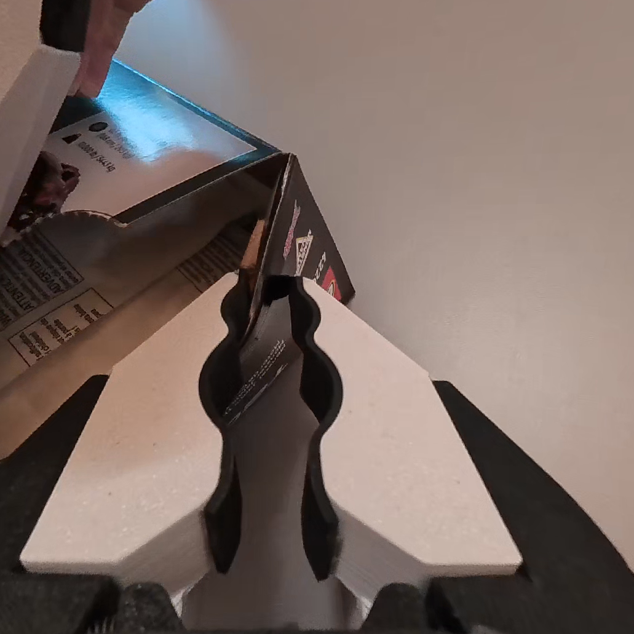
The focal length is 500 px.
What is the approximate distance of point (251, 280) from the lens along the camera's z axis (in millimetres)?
136

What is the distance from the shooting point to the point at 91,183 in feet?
0.465

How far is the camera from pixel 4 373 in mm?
182

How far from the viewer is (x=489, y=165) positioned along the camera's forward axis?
0.236m

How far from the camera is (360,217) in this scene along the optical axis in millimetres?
241

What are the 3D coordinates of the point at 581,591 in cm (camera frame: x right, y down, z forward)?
(3.2, 3.4, 6.3)

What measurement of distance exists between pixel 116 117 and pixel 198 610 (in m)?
0.175

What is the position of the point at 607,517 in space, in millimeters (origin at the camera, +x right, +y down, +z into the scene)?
(88, 62, 161)

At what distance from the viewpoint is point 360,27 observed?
1.014 ft

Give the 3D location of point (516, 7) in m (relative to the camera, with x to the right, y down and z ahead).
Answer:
(0.105, -0.167, 0.281)

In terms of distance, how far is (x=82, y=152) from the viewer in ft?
0.490

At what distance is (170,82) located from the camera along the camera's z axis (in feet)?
1.097

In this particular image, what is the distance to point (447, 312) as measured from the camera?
8.12 inches
